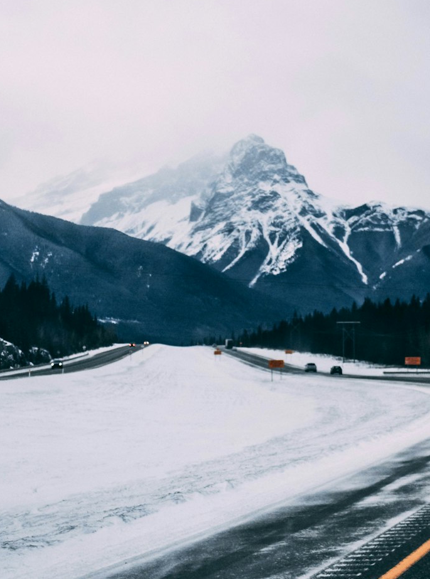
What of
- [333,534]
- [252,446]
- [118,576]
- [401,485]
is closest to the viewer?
[118,576]

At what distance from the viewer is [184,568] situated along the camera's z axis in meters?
6.84

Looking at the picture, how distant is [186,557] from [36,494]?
20.0 ft

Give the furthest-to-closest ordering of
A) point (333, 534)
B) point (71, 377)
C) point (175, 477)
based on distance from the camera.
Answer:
1. point (71, 377)
2. point (175, 477)
3. point (333, 534)

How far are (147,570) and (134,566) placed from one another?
0.79 feet

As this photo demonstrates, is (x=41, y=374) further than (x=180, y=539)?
Yes

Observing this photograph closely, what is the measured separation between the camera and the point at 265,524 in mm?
8885

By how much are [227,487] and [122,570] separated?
5710mm

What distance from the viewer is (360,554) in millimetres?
7087

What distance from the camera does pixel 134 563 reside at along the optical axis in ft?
23.4

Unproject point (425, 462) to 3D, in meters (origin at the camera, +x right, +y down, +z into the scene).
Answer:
(4.46, 3.68, 14.33)

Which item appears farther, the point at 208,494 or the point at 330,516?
the point at 208,494

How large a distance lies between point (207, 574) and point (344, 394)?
1526 inches

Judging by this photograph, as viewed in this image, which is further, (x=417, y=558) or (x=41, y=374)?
(x=41, y=374)

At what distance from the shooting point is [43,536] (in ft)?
28.3

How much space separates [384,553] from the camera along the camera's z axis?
712 centimetres

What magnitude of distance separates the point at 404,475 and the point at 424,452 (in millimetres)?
3708

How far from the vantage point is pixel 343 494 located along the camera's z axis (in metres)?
10.9

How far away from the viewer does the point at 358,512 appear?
9.39 metres

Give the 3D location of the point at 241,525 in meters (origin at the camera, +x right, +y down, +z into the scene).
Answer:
(0.35, 3.16, 8.94)

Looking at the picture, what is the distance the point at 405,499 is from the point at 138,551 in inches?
178

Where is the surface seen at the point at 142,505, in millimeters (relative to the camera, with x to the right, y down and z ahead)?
(-1162, 3479, 10703)

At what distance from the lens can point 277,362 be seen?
191 feet
